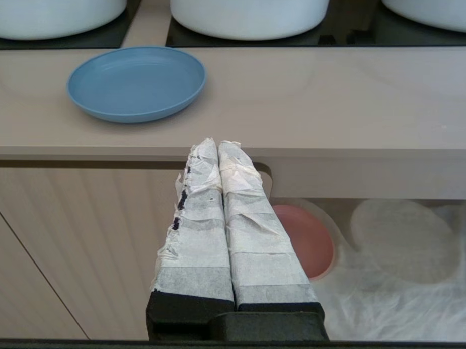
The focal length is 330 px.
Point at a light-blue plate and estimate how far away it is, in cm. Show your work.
Location: (137, 83)
Endpoints: (66, 90), (207, 80)
Span in the image = √((207 − 66)² + (90 − 80)²) = 141 px
True span ≈ 19.7 cm
Depth = focal length × true span ÷ span in the image = 330 × 19.7 ÷ 141 = 46.1 cm
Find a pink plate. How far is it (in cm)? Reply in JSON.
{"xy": [308, 238], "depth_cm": 78.1}
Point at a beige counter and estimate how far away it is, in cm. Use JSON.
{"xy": [320, 102], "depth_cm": 46.4}
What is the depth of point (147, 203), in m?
0.469
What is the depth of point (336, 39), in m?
0.596
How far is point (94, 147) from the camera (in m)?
0.408
